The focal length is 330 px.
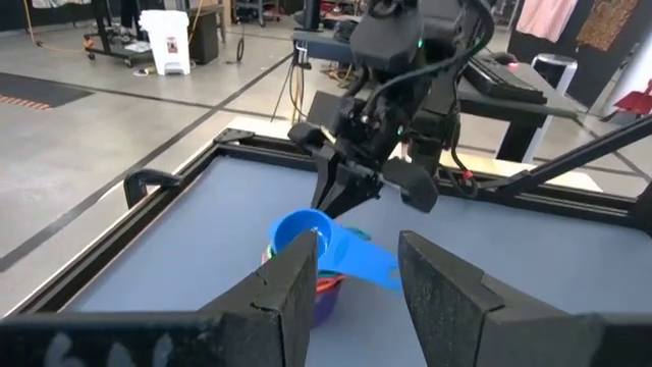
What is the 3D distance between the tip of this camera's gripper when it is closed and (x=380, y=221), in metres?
0.383

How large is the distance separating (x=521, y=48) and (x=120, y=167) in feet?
17.373

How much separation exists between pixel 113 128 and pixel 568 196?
9.269ft

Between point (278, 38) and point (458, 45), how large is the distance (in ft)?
18.543

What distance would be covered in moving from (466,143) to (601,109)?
7.292 feet

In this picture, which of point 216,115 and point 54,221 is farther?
point 216,115

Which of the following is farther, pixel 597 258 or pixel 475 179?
pixel 475 179

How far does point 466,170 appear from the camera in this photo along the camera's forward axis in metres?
0.554

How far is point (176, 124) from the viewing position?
103.70 inches

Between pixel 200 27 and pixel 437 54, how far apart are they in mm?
4081

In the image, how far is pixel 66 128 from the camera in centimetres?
240.0

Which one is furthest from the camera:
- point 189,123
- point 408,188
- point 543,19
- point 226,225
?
point 543,19

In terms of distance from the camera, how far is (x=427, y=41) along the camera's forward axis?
0.336 meters

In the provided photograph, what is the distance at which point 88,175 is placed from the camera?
195.9 cm

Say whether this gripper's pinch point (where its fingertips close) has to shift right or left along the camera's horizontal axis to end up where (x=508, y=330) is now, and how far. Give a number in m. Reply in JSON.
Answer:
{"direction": "right", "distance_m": 0.018}

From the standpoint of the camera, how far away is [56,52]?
3845mm

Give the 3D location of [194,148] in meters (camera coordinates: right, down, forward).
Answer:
(-0.963, -0.271, 2.354)

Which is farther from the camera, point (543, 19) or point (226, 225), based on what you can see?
point (543, 19)

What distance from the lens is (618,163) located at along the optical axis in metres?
2.742

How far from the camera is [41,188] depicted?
72.13 inches

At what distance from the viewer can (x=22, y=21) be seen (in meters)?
4.209

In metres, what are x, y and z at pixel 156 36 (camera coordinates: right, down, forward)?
(-1.744, -1.517, 3.308)

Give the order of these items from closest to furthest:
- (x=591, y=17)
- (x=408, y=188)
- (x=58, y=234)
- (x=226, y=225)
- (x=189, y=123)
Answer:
(x=408, y=188) → (x=226, y=225) → (x=58, y=234) → (x=189, y=123) → (x=591, y=17)

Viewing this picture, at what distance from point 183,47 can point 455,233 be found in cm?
376.2

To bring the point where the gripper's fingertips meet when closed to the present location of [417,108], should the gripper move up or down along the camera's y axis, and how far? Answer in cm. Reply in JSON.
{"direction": "up", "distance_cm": 10.2}

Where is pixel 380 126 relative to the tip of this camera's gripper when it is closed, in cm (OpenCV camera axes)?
(4.2, -7.8, 22.1)

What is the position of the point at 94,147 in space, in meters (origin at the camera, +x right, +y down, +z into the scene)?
(-1.607, -0.267, 2.240)
